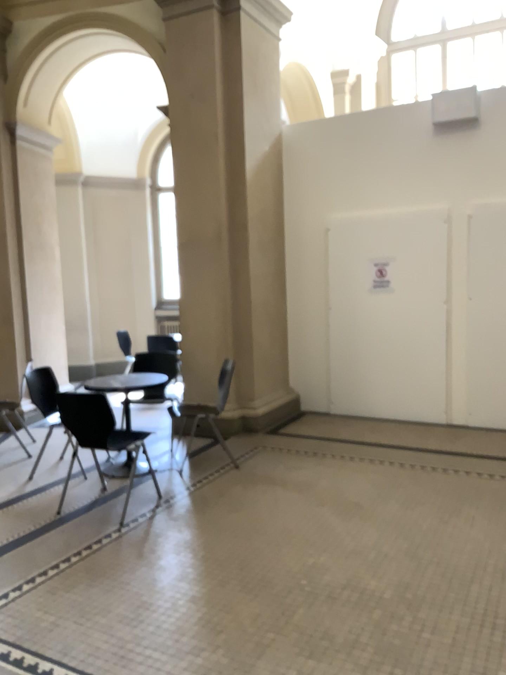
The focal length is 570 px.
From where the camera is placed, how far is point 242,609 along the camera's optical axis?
255 centimetres

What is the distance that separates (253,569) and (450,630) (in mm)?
982

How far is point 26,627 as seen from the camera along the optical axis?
2.44 m

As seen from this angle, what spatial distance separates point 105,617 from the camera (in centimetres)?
252

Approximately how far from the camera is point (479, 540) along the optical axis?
315cm

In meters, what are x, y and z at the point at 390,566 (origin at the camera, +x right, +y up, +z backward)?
(0.69, -1.17, -2.88)

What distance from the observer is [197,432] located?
498cm

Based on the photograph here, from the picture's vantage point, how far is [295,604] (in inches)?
101

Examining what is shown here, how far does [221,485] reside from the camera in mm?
4113

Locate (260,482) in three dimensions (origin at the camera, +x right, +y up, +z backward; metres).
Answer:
(0.05, -1.07, -4.15)

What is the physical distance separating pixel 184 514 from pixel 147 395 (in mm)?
1128

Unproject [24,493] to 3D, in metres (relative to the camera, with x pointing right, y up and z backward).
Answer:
(-1.66, -1.14, -4.11)

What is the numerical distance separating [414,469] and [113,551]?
231 centimetres

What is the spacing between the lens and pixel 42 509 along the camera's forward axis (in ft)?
12.5

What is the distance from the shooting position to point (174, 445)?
14.8 feet
